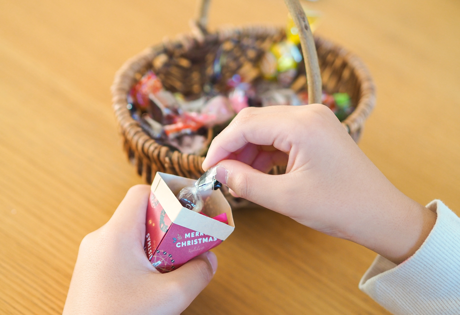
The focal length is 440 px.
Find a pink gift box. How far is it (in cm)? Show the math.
Position in the image: (181, 224)
Edges: (148, 259), (215, 190)
Size in the image = √((215 - 148)² + (259 - 190)²) = 96 px
Physical size ≈ 5.9 cm
Depth = focal length · physical size / size in the image = 440 · 5.9 / 96 = 27.0 cm
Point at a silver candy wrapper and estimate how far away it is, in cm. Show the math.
Position in the image: (199, 191)
Edges: (184, 206), (216, 171)
Size in the image = √((216 - 184)² + (206 - 171)²) = 47 px
Physical size ≈ 3.0 cm
Depth = focal length · physical size / size in the image = 440 · 3.0 / 47 = 28.1 cm
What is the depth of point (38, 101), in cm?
41.1
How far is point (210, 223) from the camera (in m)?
0.261
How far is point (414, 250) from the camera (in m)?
0.274
